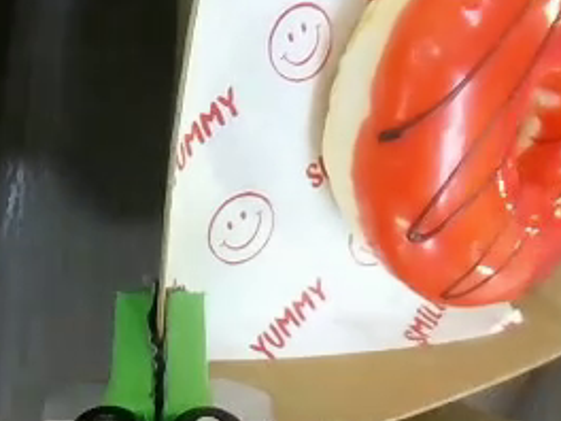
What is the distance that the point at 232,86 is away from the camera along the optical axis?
0.512ft

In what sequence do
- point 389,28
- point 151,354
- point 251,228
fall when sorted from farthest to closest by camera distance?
1. point 251,228
2. point 389,28
3. point 151,354

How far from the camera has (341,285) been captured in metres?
0.193

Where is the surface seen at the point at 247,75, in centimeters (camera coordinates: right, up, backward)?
(-0.7, 2.8, -15.7)

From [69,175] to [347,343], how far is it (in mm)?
85

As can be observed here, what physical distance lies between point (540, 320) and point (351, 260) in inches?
3.08

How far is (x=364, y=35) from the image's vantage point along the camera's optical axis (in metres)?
0.155

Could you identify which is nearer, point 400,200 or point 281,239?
point 400,200

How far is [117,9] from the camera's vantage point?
179 mm

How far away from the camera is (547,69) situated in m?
0.160

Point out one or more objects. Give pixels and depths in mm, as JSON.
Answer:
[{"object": "cardboard box", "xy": [228, 241], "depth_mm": 173}, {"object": "red-glazed donut", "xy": [494, 113], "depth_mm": 155}]

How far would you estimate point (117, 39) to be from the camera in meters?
0.183

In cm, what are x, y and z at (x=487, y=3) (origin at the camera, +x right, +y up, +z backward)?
(4.3, 4.0, -14.8)

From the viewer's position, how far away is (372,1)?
0.156 metres

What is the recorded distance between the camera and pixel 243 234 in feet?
0.570

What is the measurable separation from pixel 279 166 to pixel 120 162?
1.79 inches

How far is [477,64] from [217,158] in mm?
57
